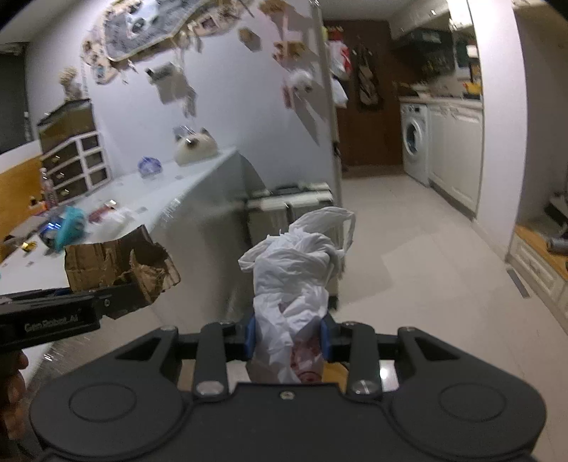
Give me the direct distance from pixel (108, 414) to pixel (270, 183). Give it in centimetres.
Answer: 118.0 cm
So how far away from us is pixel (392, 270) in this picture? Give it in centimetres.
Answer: 140.8 cm
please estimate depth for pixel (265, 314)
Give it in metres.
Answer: 0.119 m
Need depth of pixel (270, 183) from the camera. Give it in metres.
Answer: 1.172 m
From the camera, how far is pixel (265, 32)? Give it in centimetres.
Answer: 82.8 cm
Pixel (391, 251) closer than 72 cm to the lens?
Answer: No
